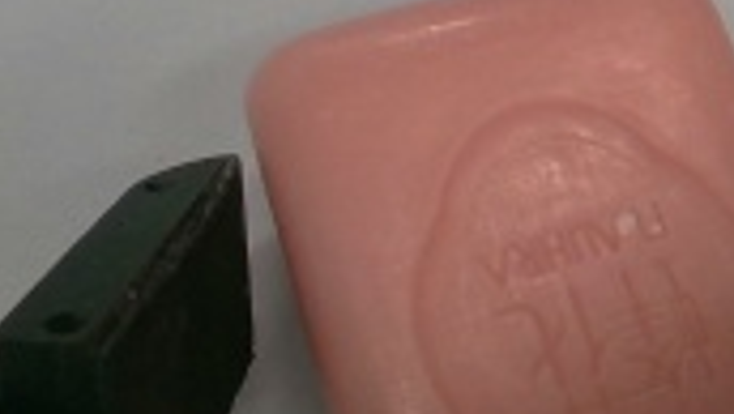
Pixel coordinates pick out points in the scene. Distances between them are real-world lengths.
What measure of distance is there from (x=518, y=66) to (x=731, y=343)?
0.114 ft

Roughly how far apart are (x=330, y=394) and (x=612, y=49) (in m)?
0.05

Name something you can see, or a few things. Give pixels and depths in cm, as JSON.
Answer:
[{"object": "pink soap bar", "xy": [603, 335], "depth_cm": 8.6}]

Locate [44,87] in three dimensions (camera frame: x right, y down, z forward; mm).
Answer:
(-42, -16, 127)

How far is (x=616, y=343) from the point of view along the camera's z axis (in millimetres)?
85

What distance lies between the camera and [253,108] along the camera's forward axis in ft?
0.32

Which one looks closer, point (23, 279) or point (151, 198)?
point (151, 198)

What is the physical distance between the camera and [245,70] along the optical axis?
127 millimetres

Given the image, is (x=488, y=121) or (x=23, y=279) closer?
(x=488, y=121)

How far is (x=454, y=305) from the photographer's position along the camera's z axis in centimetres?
8.7

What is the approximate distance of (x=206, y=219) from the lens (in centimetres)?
8.6

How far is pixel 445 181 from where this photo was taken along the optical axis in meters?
0.09

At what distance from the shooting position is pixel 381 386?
8.7 cm

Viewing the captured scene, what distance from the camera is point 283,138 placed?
0.313 ft

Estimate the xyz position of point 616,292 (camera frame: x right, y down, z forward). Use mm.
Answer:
(24, 8, 87)

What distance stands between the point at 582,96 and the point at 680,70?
1.1cm

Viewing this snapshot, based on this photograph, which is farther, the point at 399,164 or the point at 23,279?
the point at 23,279
